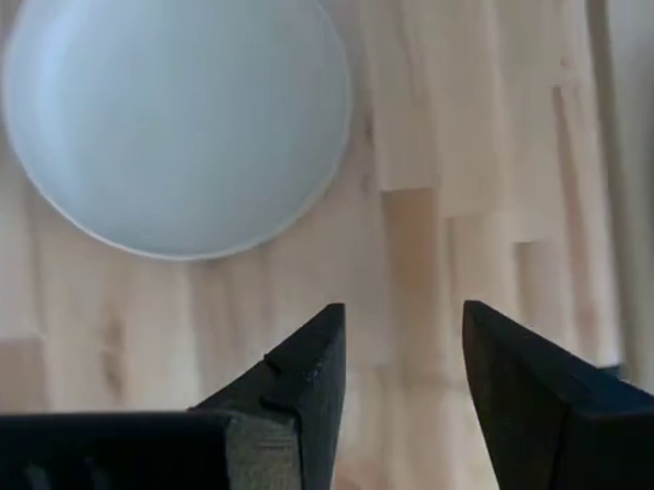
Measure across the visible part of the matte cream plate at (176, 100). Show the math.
Actual size ≈ 20.3 cm
Opposite edges: (8, 129), (348, 129)
Size in the image = 348 - 8 = 340 px
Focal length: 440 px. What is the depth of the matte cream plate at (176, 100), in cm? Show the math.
Distance from the camera = focal length × actual size / size in the image = 440 × 20.3 / 340 = 26.3 cm
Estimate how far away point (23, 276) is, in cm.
27.7
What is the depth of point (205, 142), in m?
0.29
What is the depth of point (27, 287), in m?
0.28
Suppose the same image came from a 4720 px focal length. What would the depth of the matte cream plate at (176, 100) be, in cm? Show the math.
Distance from the camera = focal length × actual size / size in the image = 4720 × 20.3 / 340 = 281.8 cm
